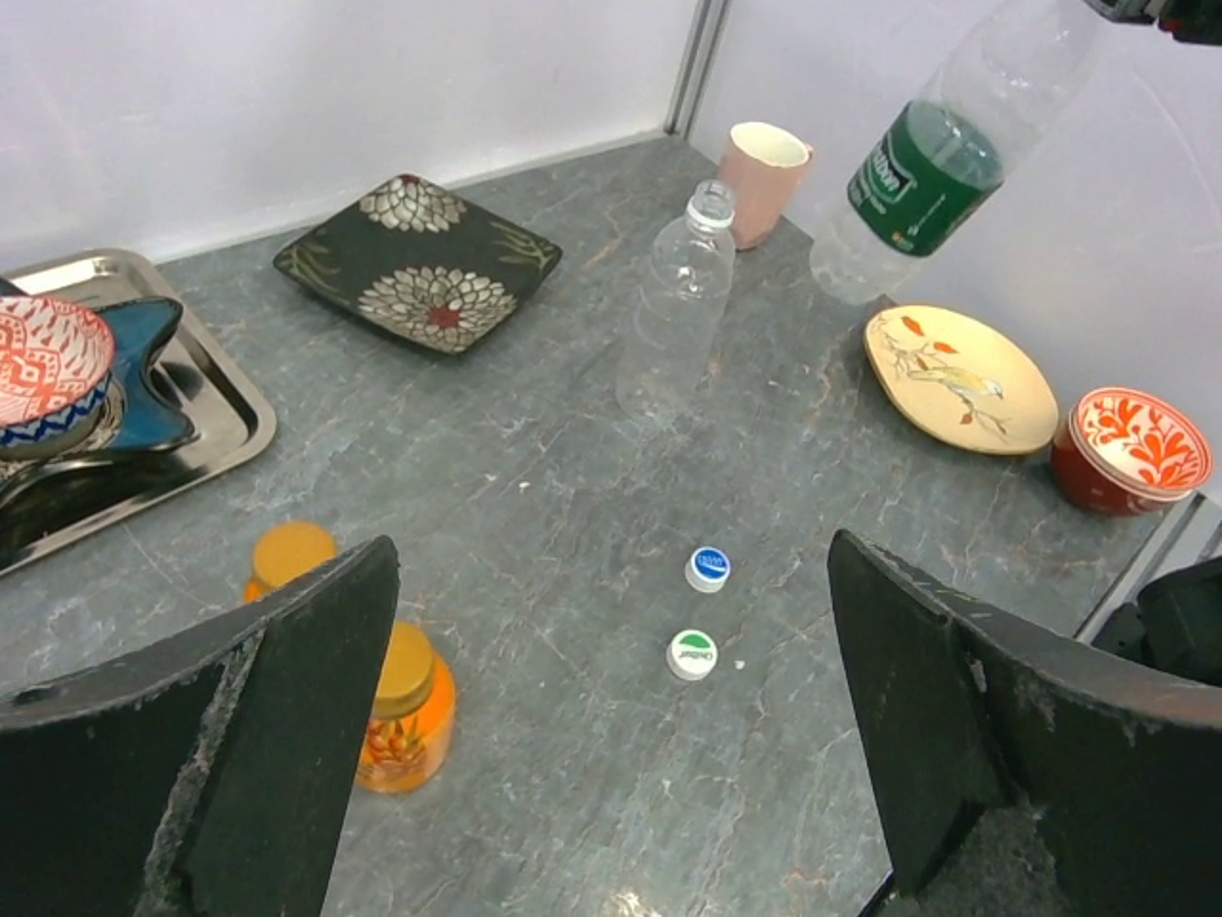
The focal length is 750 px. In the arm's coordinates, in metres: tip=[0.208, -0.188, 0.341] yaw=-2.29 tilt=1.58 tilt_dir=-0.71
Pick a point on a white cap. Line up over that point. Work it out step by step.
White cap: pixel (694, 650)
Where the gripper would land: (494, 891)
Error right in the picture: about 0.115 m
Error up in the picture: about 0.145 m
Picture right, in the arm's axes = (cos(yaw), sin(yaw)) = (cos(-2.29), sin(-2.29)) = (-0.659, -0.752)
Picture up, in the arm's axes = (-sin(yaw), cos(yaw)) = (0.752, -0.659)
Move = error right * picture right + error up * picture up = 0.115 * (-0.659, -0.752) + 0.145 * (0.752, -0.659) = (0.033, -0.182) m
New position = tip + move = (0.208, -0.188) + (0.033, -0.182) = (0.241, -0.370) m
Length of the move = sqrt(0.033^2 + (-0.182)^2) = 0.185 m
Lined up before the move (within 0.02 m)? 0.185 >= 0.02, so no
